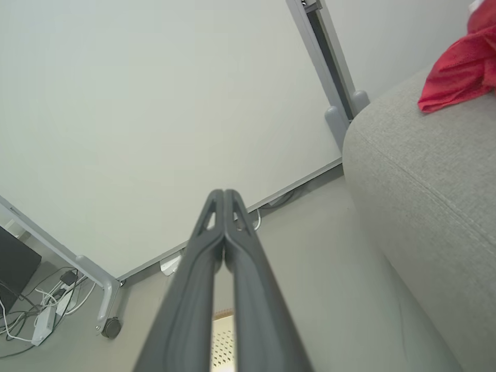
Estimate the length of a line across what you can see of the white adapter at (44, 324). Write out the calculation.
True size ≈ 17.6 cm
Endpoints: (40, 343), (48, 307)
Size in the image = sqrt((48 - 40)^2 + (343 - 307)^2) = 37 px
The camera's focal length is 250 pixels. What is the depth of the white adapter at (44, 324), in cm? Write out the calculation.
Distance = focal length * true size / size in the image = 250 * 17.6 / 37 = 118.9 cm
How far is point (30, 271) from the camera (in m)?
1.90
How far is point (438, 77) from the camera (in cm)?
27.3
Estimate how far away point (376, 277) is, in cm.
53.4
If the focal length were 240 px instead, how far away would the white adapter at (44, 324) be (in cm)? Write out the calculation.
Distance = focal length * true size / size in the image = 240 * 17.6 / 37 = 114.2 cm
